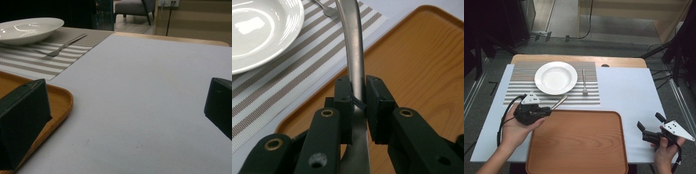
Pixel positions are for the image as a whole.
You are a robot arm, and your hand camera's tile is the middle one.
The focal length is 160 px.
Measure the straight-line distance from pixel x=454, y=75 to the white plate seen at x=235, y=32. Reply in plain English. ~35.9 centimeters
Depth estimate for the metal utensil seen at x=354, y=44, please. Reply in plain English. The metal utensil seen at x=354, y=44 sits about 9.5 centimeters away.
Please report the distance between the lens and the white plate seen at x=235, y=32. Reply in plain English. About 24.4 centimeters.
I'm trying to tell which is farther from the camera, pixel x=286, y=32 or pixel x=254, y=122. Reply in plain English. The farther one is pixel x=286, y=32.
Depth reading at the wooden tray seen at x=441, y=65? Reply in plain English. Close to 26.4 centimeters.
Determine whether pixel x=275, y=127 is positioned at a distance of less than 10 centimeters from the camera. No.
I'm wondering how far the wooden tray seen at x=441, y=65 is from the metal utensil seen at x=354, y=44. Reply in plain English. approx 22.6 centimeters
